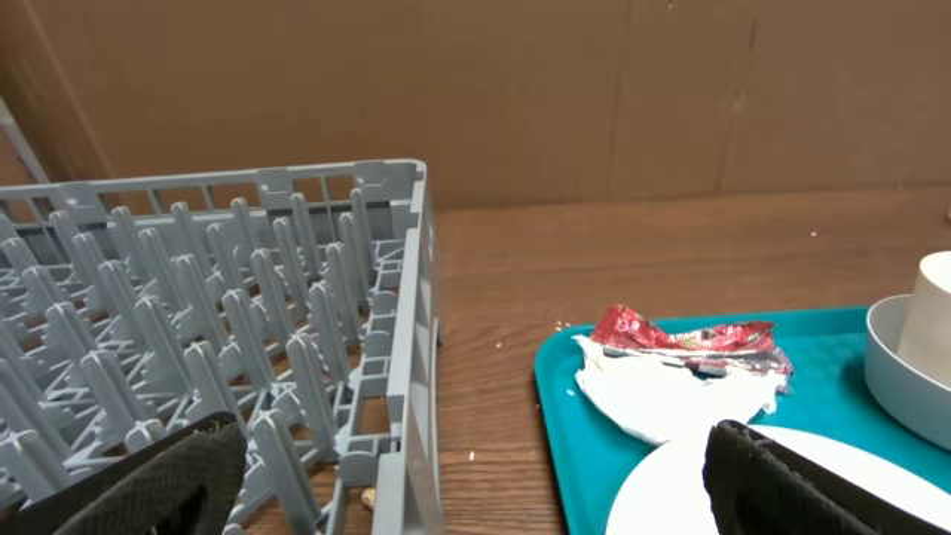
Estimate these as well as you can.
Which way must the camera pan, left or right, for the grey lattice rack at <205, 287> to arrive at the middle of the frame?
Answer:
Left
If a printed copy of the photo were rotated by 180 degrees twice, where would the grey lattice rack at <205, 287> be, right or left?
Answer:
Left
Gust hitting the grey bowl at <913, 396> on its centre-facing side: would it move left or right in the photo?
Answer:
Right
